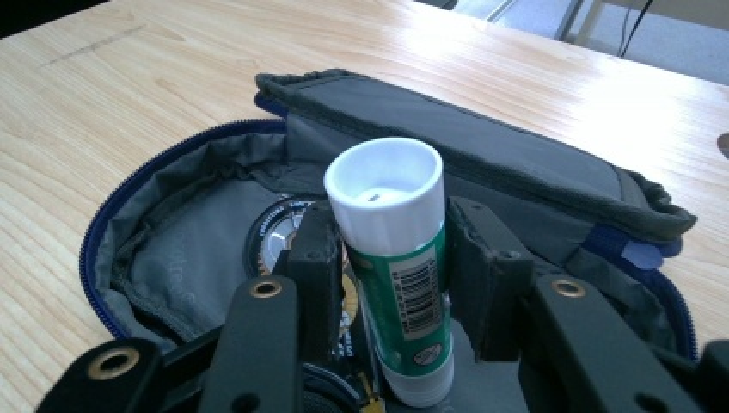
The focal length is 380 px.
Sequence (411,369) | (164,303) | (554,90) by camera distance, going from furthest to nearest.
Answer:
1. (554,90)
2. (164,303)
3. (411,369)

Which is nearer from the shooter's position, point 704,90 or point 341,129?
point 341,129

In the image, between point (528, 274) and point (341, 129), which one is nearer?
point (528, 274)

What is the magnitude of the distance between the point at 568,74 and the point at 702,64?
1.775 meters

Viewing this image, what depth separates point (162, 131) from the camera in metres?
0.245

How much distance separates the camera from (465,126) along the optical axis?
18.4 cm

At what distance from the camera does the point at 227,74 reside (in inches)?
11.40

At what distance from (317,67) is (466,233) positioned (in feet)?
0.827

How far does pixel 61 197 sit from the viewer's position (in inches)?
8.16

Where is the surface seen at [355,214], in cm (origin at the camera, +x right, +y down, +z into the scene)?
(-0.2, 0.2, 7.7)

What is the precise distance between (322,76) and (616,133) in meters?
0.203

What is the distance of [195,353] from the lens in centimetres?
6.4

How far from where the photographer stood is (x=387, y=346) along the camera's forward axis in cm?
9.8

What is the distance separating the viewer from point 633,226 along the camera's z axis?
0.145 meters

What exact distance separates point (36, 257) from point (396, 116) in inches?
7.45

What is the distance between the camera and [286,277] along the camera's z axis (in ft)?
0.237

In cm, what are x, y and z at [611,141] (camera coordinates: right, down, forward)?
(16.4, -4.3, 24.6)

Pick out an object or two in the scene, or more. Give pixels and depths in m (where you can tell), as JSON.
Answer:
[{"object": "tray", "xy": [172, 250], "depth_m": 0.164}, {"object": "round tape-like roll", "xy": [274, 231], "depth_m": 0.178}, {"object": "green glue stick", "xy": [391, 198]}]
